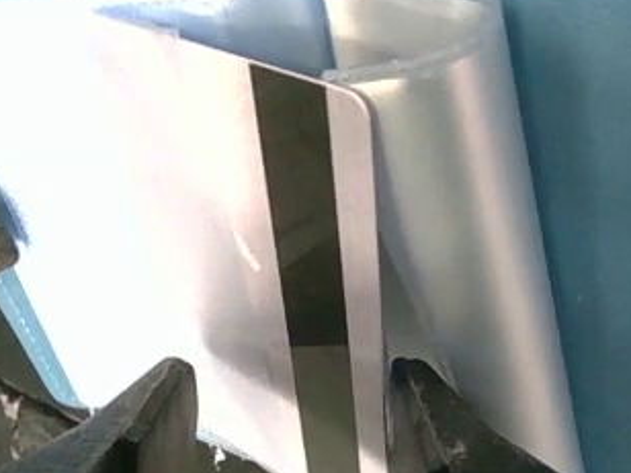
* **farther from viewpoint the point at (68, 424) vs the point at (248, 173):** the point at (68, 424)
* **the point at (138, 404) → the point at (388, 17) length:** 6.0 centimeters
* **camera depth of the point at (388, 17):** 11.3 centimeters
* **range to the point at (138, 404):** 11.9 centimeters
